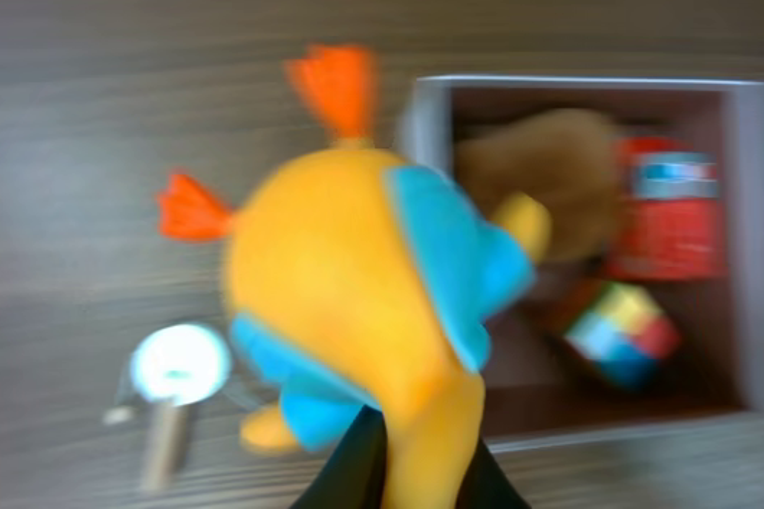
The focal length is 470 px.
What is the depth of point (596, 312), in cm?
29.2
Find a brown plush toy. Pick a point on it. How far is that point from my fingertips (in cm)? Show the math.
Where the fingertips would meet: pixel (412, 415), depth ≈ 9.5 cm
Brown plush toy: pixel (547, 156), depth ≈ 25.8 cm
Forward = object depth - fingertip depth = 25.8 - 9.5 = 16.3 cm
Right of the fingertips ≈ 7.3 cm
Down from the fingertips ≈ -8.5 cm
Distance = √(forward² + right² + down²) = √(16.3² + 7.3² + (-8.5)²) = 19.8 cm
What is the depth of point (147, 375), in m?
0.288
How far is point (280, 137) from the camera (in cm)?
31.0
